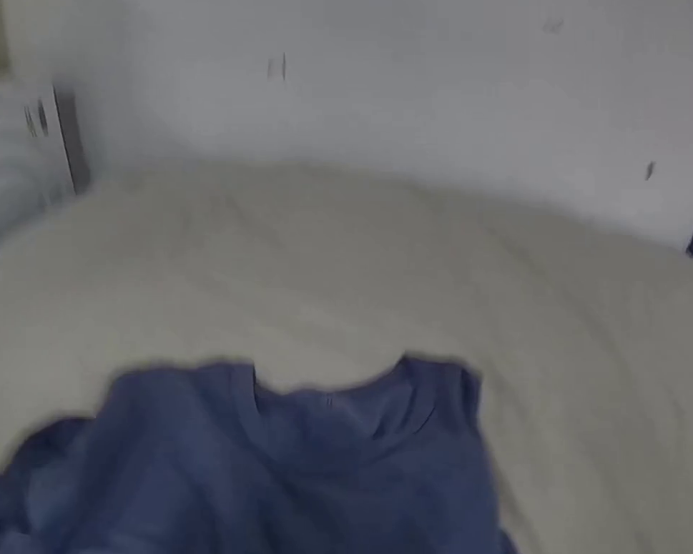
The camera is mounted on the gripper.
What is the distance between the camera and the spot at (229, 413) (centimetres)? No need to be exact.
approximately 29 centimetres
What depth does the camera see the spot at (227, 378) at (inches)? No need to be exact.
approximately 13 inches
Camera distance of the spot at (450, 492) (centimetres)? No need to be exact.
approximately 23 centimetres
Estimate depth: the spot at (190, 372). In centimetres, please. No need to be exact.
approximately 32 centimetres
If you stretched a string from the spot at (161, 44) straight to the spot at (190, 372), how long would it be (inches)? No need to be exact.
approximately 39 inches
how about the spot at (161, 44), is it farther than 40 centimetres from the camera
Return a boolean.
true
